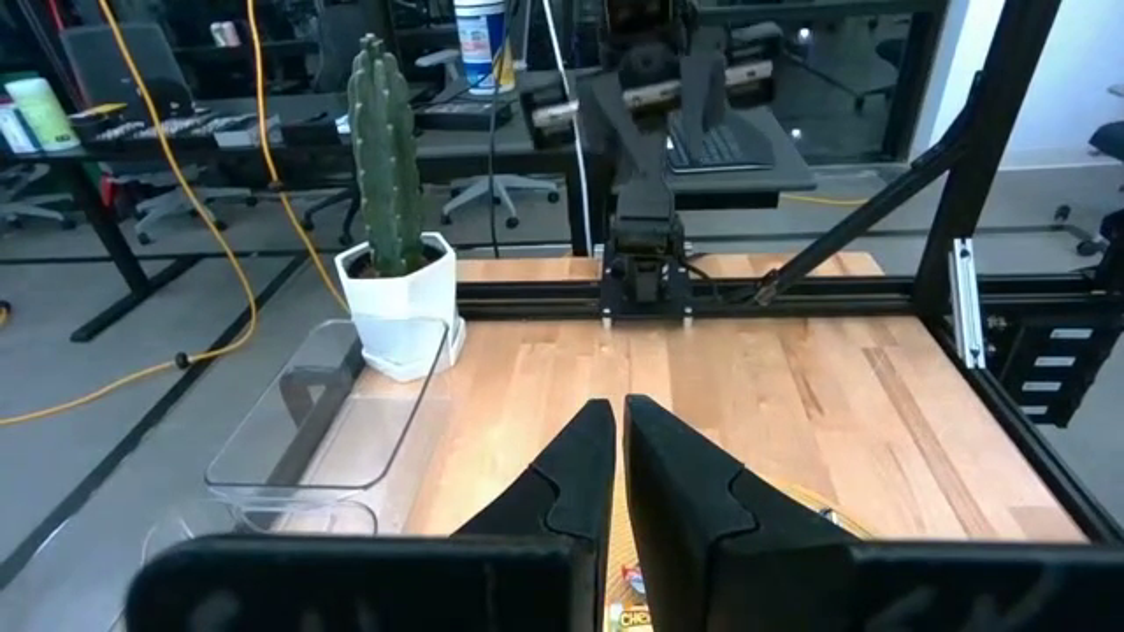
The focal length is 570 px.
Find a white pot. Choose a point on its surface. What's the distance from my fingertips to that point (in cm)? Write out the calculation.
Where the fingertips would meet: at (619, 421), depth ≈ 11.0 cm
White pot: at (404, 308), depth ≈ 65.0 cm
Ahead = object depth − fingertip depth = 65.0 − 11.0 = 54.0 cm
Right of the fingertips ≈ -19.6 cm
Down from the fingertips ≈ -3.5 cm
Straight-line distance = √(ahead² + right² + down²) = √(54.0² + (-19.6)² + (-3.5)²) = 57.6 cm
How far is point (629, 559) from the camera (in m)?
0.49
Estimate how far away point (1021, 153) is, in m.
2.95
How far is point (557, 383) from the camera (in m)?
0.69
